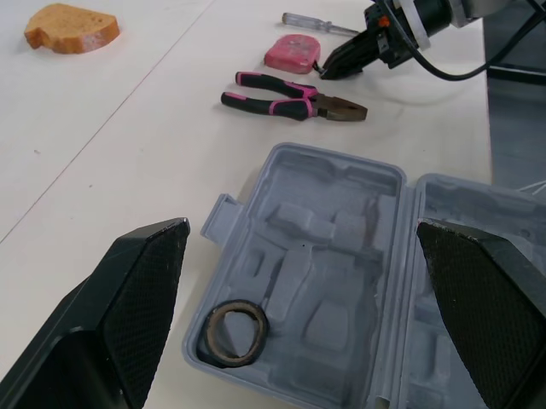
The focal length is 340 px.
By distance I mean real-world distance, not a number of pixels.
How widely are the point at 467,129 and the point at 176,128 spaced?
300 millimetres

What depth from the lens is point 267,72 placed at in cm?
40.4

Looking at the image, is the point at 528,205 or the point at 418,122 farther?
the point at 418,122

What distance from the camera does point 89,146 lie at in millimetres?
340

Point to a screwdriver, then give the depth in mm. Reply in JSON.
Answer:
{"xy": [321, 24], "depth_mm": 453}

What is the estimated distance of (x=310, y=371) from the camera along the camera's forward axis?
0.679 feet

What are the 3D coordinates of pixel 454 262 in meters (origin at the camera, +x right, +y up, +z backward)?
(0.046, -0.015, -0.083)

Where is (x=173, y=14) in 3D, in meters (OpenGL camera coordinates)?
(-0.145, 0.281, -0.497)

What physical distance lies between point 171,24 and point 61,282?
1.277 ft

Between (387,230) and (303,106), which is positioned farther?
(303,106)

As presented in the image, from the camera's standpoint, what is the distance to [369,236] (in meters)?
0.258

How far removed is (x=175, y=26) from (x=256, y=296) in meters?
0.415

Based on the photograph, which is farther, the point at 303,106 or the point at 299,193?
the point at 303,106

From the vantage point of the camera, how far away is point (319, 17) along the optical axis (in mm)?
476

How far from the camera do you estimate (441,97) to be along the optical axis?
0.372 meters

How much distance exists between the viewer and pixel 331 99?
1.159 feet

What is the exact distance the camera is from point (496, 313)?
0.067 m

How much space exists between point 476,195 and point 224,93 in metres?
0.260
